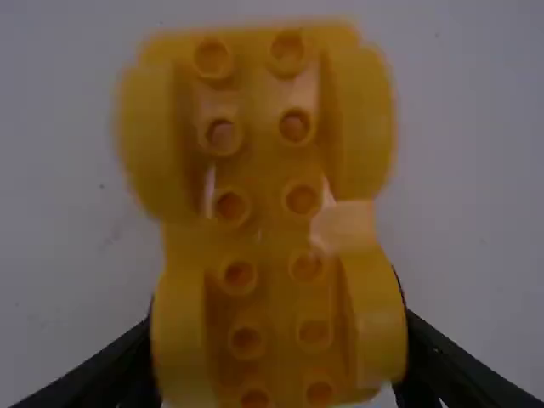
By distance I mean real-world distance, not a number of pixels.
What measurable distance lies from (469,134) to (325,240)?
0.07 metres

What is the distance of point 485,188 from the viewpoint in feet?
0.39

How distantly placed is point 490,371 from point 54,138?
0.13 m

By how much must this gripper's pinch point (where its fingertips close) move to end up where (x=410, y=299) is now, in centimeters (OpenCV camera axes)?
(5.0, 0.1, 3.3)

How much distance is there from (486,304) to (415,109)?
84 mm

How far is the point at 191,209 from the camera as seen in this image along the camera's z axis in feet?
0.24

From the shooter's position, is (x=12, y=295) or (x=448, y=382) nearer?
(x=448, y=382)

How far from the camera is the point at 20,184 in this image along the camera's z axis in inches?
4.10

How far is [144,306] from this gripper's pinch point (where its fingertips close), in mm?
55

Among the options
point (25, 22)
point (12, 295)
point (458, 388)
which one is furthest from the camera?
point (12, 295)

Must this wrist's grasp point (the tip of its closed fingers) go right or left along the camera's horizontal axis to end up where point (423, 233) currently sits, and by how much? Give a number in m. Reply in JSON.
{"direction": "right", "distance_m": 0.052}

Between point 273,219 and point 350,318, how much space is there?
1.07 inches

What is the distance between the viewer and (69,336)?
0.392 feet

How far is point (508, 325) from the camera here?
0.14 meters

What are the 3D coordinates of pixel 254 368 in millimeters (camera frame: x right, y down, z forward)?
(-6, 37, 76)

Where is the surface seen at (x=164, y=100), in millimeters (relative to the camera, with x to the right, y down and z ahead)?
(-22, -21, 64)

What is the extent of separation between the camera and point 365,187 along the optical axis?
0.07 metres

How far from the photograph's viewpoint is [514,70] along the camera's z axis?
0.356 feet

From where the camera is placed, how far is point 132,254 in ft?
0.37

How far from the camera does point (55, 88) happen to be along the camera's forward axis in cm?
9.8

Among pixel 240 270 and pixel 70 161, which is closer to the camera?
pixel 240 270

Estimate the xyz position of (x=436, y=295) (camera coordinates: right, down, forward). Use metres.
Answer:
(0.061, 0.034, 0.129)

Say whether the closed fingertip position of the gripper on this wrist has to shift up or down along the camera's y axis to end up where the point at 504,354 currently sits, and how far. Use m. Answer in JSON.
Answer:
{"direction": "down", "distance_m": 0.028}

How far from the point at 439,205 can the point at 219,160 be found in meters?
0.09

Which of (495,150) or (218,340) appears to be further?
(495,150)

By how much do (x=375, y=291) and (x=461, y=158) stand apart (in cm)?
7.1

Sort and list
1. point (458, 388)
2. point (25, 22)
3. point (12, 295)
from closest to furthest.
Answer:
1. point (458, 388)
2. point (25, 22)
3. point (12, 295)
